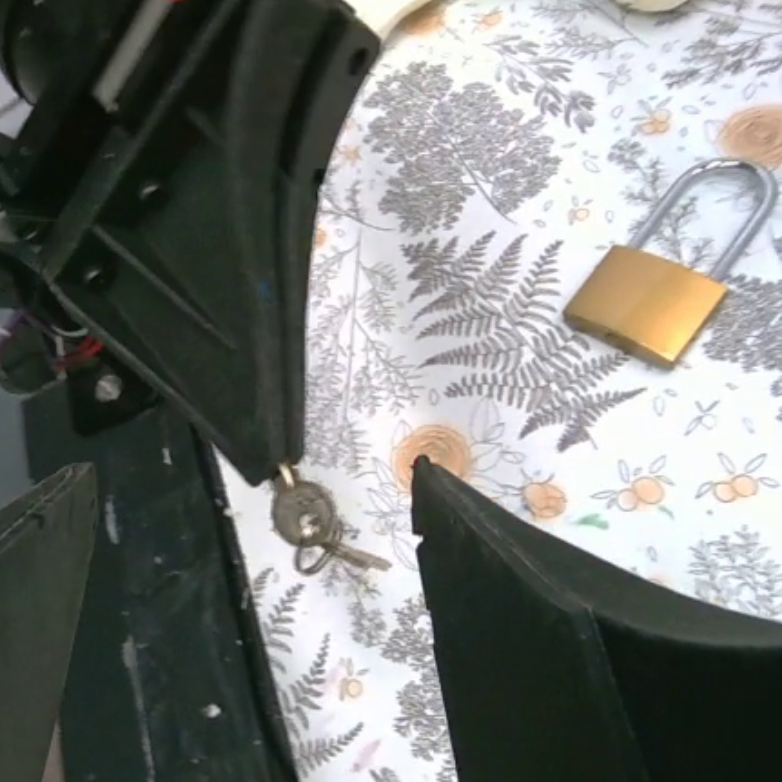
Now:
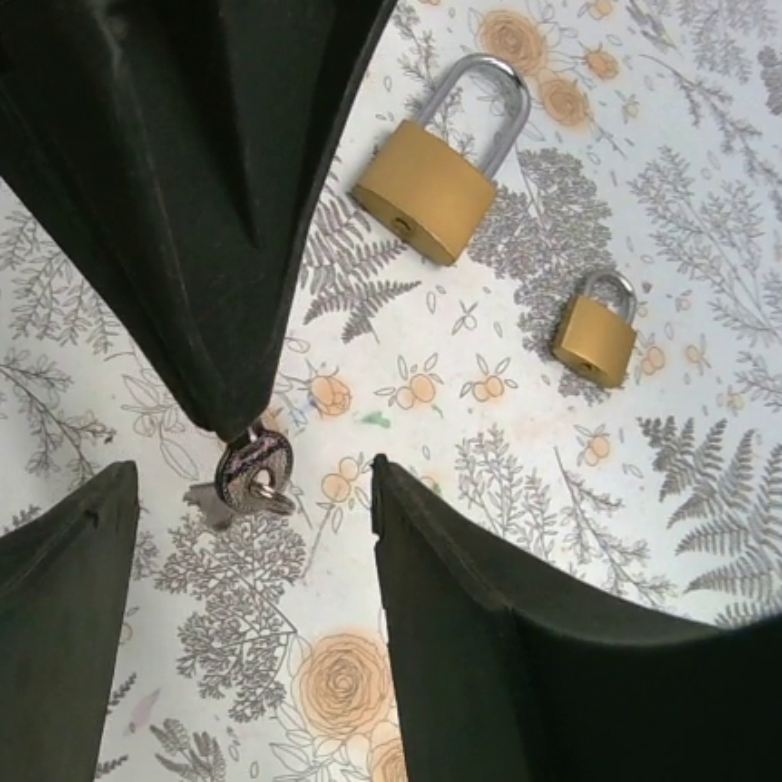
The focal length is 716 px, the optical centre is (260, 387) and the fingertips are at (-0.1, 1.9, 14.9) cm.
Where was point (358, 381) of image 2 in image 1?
[573, 486]
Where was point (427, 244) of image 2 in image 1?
[642, 351]
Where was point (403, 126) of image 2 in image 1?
[613, 251]
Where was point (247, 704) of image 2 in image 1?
[452, 772]
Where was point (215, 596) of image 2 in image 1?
[429, 669]
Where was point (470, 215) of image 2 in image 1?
[684, 316]
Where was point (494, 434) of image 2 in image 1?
[744, 537]
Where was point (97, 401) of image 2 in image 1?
[348, 508]
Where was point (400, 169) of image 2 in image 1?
[601, 290]
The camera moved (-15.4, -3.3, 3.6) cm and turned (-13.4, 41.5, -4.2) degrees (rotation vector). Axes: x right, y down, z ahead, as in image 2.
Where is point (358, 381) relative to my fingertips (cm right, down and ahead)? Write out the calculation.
Match in image 1: (573, 486)
Lens distortion: small
Without the rotation = (573, 486) rotated by (13.4, -41.5, 4.2) degrees = (25, 312)
Parallax in x = 25 - 358 = -333 px
Pixels from centre = 25 - 260 = -235 px
Depth = (focal length * move right - pixels from centre * move ahead) / parallax = (716 * (-15.4) - (-235) * 3.6) / (-333) = (-11026.4 - (-846)) / (-333) = -10180.4 / (-333) = 30.6 cm
Right of the camera = (x - centre x) * depth / focal length = (358 - 260) * 30.6 / 716 = 4.2 cm
Down from the camera = (y - centre y) * depth / focal length = (381 - 387) * 30.6 / 716 = -0.3 cm
Offset = (right, down, depth) - fingertips = (4.2, -0.3, 30.6) - (-0.1, 1.9, 14.9) = (4.3, -2.2, 15.7) cm
Would closing now pinch that exact spot? no
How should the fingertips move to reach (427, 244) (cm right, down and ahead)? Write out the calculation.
Match in image 1: (642, 351)
Lens distortion: small
Without the rotation = (642, 351) rotated by (13.4, -41.5, 4.2) degrees = (98, 190)
Parallax in x = 98 - 427 = -329 px
Pixels from centre = 98 - 260 = -162 px
Depth = (focal length * move right - pixels from centre * move ahead) / parallax = (716 * (-15.4) - (-162) * 3.6) / (-329) = (-11026.4 - (-583.2)) / (-329) = -10443.2 / (-329) = 31.7 cm
Right of the camera = (x - centre x) * depth / focal length = (427 - 260) * 31.7 / 716 = 7.4 cm
Down from the camera = (y - centre y) * depth / focal length = (244 - 387) * 31.7 / 716 = -6.3 cm
Offset = (right, down, depth) - fingertips = (7.4, -6.3, 31.7) - (-0.1, 1.9, 14.9) = (7.5, -8.2, 16.8) cm
Would closing now pinch that exact spot? no
